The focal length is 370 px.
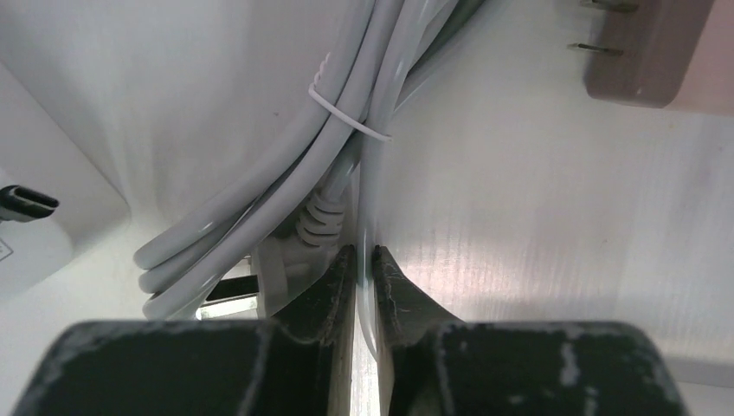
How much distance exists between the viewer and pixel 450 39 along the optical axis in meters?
0.125

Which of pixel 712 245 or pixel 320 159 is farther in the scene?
pixel 712 245

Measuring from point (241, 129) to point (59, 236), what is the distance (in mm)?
65

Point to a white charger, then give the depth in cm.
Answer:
(35,217), 8.7 cm

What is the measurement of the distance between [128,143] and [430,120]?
110 millimetres

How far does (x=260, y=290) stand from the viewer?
13.3 centimetres

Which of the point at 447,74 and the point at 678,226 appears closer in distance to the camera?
the point at 447,74

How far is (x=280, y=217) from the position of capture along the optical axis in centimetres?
11.3

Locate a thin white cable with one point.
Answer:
[367,217]

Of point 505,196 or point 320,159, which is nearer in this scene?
point 320,159

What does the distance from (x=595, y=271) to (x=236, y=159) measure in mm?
156

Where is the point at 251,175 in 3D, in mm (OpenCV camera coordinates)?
(-35, -10, 112)

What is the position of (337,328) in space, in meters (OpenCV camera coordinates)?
(-0.006, 0.023, 0.072)

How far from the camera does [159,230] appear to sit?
146 mm

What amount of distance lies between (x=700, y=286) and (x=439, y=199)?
0.127 m

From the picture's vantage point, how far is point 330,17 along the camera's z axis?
0.124m

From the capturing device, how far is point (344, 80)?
0.350 feet

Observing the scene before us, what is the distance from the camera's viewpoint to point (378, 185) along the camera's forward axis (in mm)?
127

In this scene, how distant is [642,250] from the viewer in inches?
6.18
